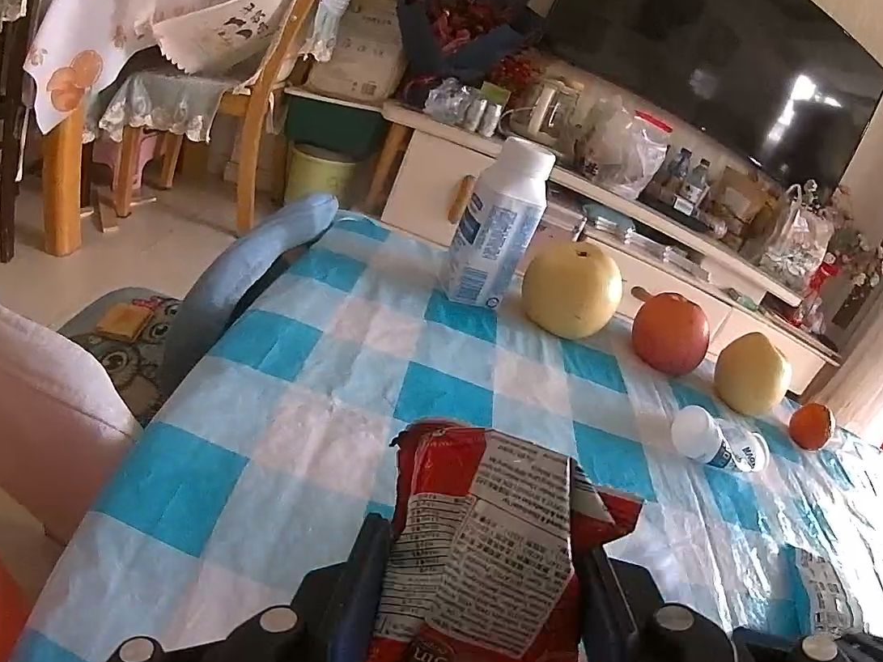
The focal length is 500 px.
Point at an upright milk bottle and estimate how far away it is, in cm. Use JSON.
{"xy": [496, 227], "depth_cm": 35.0}
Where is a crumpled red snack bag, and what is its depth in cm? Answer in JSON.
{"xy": [485, 599], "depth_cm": 9.3}
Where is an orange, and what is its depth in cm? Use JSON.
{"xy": [812, 425], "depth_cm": 44.0}
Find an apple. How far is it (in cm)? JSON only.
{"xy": [670, 336], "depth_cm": 41.5}
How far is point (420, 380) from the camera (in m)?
0.292
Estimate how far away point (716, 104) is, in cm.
128.8
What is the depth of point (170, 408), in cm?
20.2
